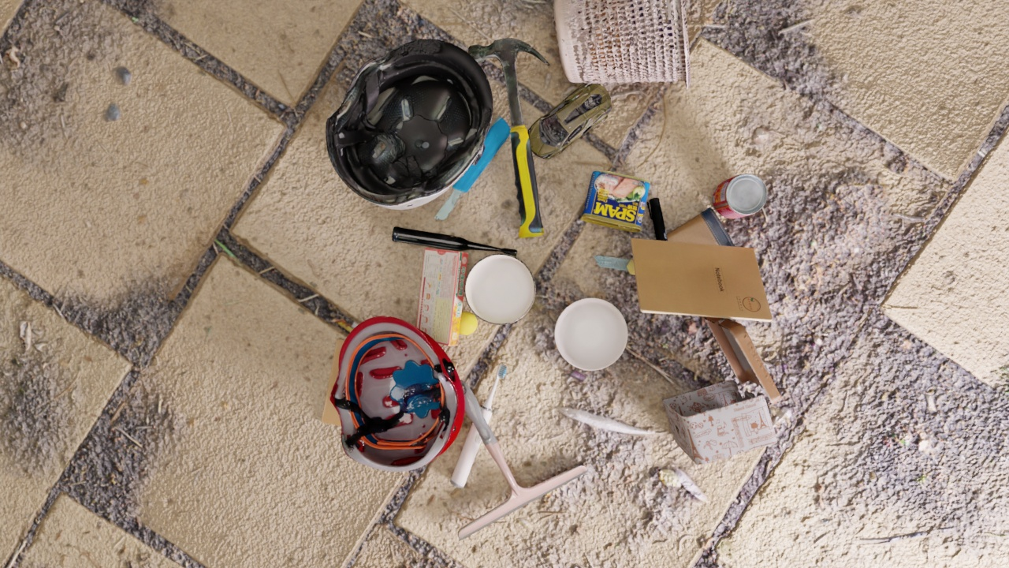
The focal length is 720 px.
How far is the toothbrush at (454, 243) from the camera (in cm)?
122.5
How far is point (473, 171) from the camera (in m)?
1.213
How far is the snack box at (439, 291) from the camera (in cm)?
120.7
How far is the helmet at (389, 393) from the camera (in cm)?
116.2
